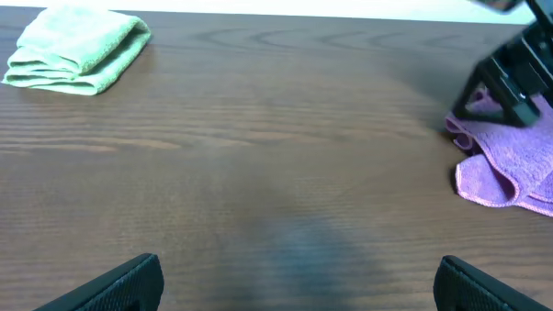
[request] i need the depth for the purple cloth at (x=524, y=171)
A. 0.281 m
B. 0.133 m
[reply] A. 0.281 m
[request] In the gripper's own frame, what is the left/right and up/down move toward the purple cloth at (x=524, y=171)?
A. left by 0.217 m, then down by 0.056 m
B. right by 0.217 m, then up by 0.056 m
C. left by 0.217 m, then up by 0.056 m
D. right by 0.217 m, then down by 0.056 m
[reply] D. right by 0.217 m, then down by 0.056 m
